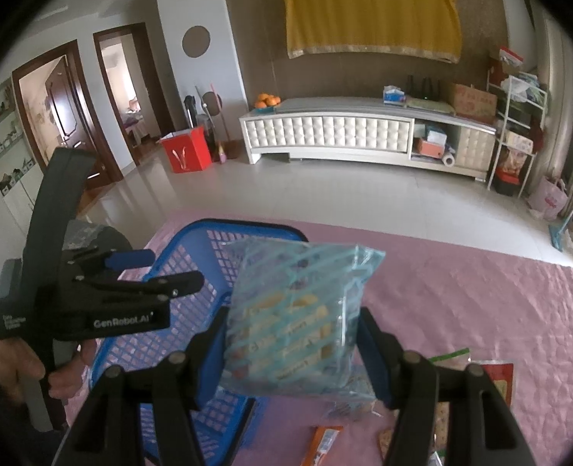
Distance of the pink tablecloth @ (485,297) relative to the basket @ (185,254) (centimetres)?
roughly 45.2 cm
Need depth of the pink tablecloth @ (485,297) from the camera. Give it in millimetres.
roughly 257 mm
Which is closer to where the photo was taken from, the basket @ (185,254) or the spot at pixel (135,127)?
the basket @ (185,254)
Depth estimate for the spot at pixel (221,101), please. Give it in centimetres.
roughly 174.1 cm
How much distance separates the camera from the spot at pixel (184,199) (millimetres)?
roughly 1560 mm
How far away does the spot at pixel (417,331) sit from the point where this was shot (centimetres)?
roughly 25.5 cm
